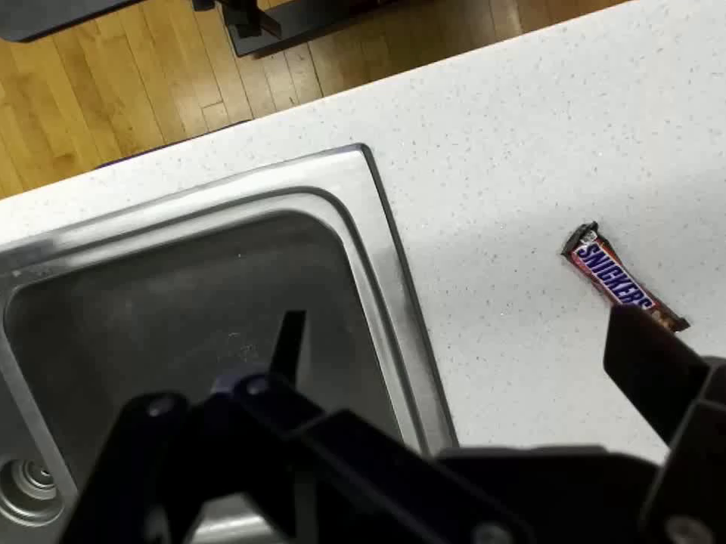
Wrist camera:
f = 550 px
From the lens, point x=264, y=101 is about 1294 millimeters away.
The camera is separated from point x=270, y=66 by 1271 millimeters.
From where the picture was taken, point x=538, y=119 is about 438 millimeters away.
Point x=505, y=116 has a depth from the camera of 440 millimeters.
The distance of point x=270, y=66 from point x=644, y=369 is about 1271 millimeters.
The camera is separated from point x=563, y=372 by 497 millimeters.
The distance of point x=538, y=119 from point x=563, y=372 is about 222 millimeters.
